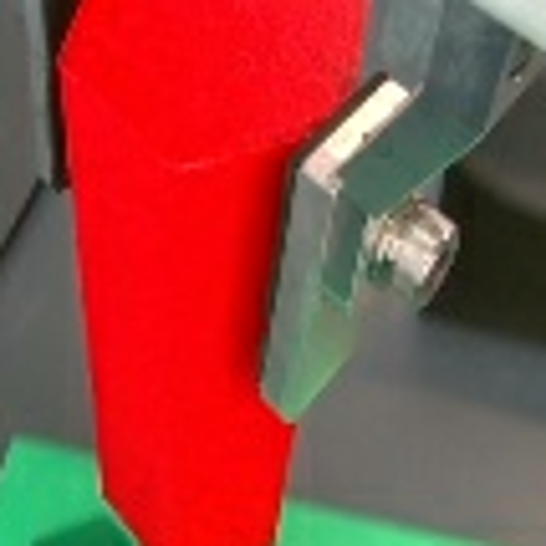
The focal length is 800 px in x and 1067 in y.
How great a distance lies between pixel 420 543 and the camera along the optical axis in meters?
0.273

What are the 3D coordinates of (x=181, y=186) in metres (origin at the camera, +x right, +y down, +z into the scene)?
(-0.013, -0.009, 0.117)

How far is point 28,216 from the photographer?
0.427 m

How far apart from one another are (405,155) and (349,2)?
0.105 ft

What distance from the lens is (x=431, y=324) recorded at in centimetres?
39.2

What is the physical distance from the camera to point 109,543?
0.282 meters

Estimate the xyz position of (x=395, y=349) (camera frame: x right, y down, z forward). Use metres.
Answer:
(0.055, 0.027, 0.383)

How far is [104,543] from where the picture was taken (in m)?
0.282

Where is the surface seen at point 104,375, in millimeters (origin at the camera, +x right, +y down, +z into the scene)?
(-34, 15, 157)

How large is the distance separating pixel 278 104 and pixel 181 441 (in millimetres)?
54

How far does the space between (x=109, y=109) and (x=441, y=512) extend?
0.833 feet

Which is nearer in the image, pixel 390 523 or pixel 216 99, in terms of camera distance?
pixel 216 99

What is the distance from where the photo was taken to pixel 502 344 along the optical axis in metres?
0.386

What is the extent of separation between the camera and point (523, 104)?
0.435m

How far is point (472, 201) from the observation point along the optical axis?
0.353 metres

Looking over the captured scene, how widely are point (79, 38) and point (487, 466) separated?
0.269 meters

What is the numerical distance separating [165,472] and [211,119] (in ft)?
0.192

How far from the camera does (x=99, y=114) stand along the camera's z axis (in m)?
0.123

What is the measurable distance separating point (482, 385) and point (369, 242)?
0.280 meters
